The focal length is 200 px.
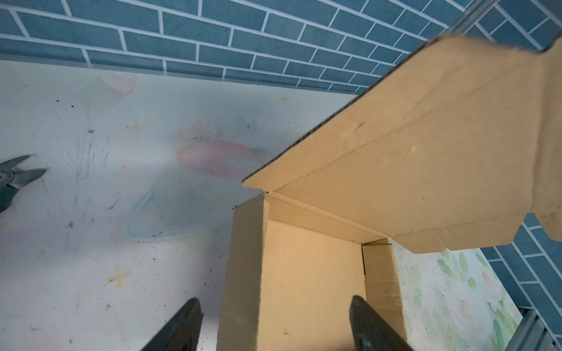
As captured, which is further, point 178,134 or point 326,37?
point 326,37

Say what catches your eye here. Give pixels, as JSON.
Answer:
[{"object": "short end wall", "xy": [243, 274]}]

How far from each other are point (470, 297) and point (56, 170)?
838 millimetres

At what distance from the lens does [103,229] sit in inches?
10.08

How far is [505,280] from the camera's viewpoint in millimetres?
580

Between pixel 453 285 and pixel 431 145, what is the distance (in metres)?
0.549

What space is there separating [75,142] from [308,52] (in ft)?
1.644

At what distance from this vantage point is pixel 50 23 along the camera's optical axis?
12.00 inches

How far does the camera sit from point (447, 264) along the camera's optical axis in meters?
0.489

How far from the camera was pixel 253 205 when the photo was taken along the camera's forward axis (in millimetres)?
180

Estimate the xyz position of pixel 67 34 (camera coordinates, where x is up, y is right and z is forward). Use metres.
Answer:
(0.241, -0.334, 0.322)

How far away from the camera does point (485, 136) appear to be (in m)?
0.098

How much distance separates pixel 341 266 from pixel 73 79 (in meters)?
0.516

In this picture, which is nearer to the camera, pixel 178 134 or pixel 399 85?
pixel 399 85

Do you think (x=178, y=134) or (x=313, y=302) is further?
(x=178, y=134)

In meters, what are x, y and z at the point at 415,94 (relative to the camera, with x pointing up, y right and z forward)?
(0.034, 0.054, 0.074)

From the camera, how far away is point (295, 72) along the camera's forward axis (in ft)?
1.768

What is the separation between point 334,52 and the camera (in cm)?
52.3
